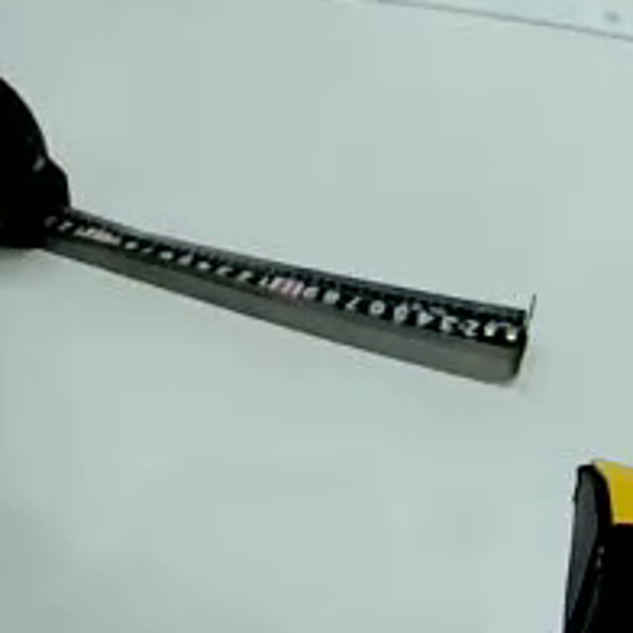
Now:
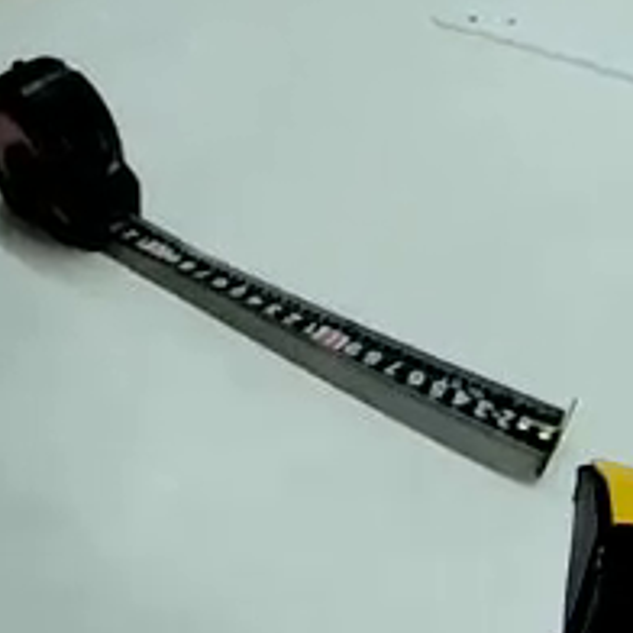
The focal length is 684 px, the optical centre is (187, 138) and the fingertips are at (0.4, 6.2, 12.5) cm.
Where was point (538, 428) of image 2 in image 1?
[504, 331]
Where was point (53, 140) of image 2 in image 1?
out of view
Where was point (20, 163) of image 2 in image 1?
out of view
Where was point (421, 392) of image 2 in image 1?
[384, 320]
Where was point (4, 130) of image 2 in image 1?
out of view
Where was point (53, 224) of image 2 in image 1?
out of view
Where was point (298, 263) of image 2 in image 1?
[234, 226]
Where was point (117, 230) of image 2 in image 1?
[52, 224]
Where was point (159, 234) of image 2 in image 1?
[94, 221]
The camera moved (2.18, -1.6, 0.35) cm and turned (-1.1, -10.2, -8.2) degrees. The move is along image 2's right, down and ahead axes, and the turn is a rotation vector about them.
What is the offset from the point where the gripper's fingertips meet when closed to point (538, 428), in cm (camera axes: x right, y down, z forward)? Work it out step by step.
In image 1: (504, 331)
Lens distortion: too large to triangulate
Depth ≈ 20.7 cm
Right of the camera ≈ 12.6 cm
Down from the camera ≈ 10.4 cm
From the fingertips = (right, down, depth) - fingertips = (12.6, 10.4, 20.7) - (0.4, 6.2, 12.5) = (12.2, 4.2, 8.2) cm
Between the fingers? no
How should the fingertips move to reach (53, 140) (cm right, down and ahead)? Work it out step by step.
In image 1: out of view, so can't triangulate
Depth ≈ 32.1 cm
Right of the camera = (x - centre x) · depth / focal length = (53 - 187) · 32.1 / 684 = -6.3 cm
Down from the camera = (y - centre y) · depth / focal length = (140 - 138) · 32.1 / 684 = 0.1 cm
From the fingertips = (right, down, depth) - fingertips = (-6.3, 0.1, 32.1) - (0.4, 6.2, 12.5) = (-6.7, -6.1, 19.6) cm
Between the fingers? no
